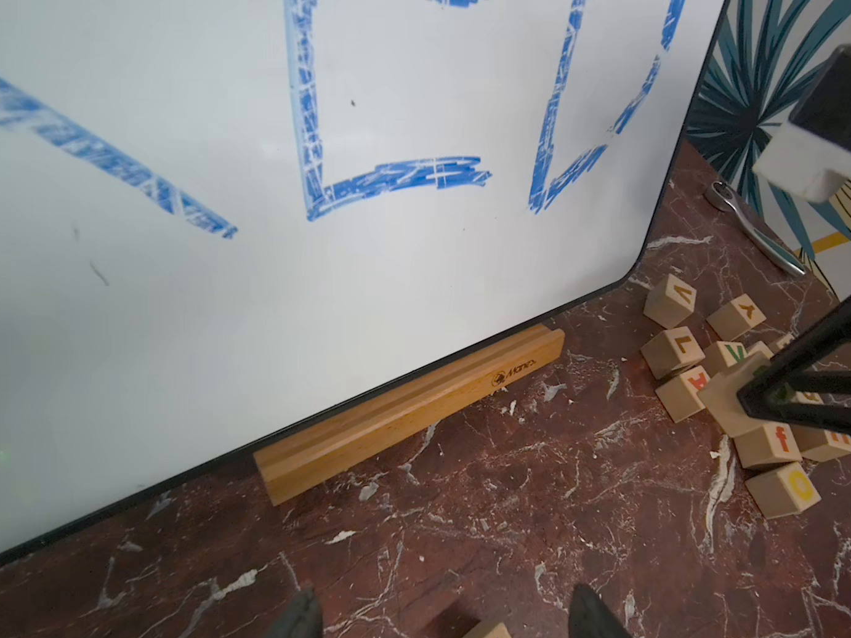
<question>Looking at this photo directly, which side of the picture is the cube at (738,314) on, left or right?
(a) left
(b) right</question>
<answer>(b) right</answer>
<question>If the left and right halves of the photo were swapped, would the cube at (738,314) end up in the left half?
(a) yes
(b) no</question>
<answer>(a) yes</answer>
